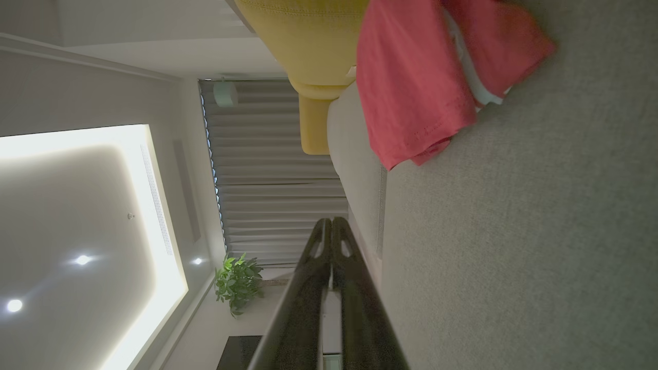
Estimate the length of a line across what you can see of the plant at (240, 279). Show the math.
Physical size ≈ 74.1 cm
Edges: (217, 299), (258, 266)
Size in the image = √((258 − 217)² + (299 − 266)²) = 53 px
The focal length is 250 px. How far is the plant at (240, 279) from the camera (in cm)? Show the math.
Depth = focal length × physical size / size in the image = 250 × 74.1 / 53 = 349.5 cm
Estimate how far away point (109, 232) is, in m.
2.43
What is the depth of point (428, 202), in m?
0.25
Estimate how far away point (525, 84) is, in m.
0.14
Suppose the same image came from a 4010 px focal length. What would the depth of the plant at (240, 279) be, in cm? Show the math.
Depth = focal length × physical size / size in the image = 4010 × 74.1 / 53 = 5606.4 cm
